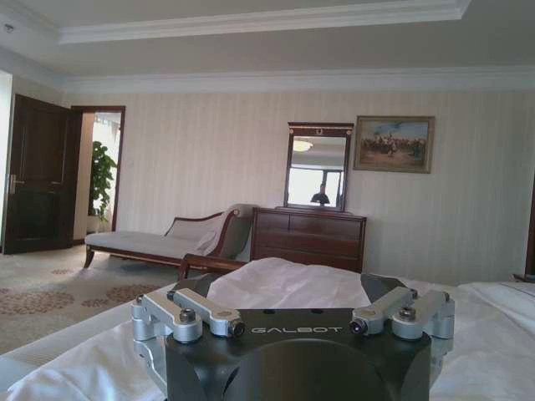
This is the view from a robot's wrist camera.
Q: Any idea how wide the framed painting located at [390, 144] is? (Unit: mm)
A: 764 mm.
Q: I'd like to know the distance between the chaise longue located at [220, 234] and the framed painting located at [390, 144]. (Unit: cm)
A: 201.3 cm.
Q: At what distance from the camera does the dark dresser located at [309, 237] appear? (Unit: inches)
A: 127.9 in.
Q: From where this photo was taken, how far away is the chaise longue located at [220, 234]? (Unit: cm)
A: 323.6 cm.
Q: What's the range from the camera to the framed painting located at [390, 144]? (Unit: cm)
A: 348.2 cm.
